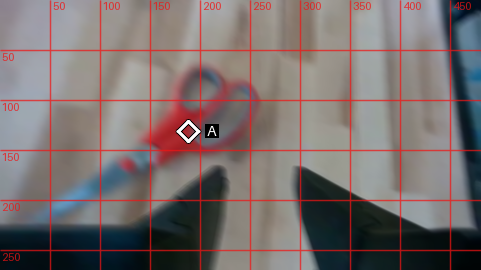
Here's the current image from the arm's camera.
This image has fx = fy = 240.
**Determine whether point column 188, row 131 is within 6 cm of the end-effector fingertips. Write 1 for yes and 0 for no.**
0

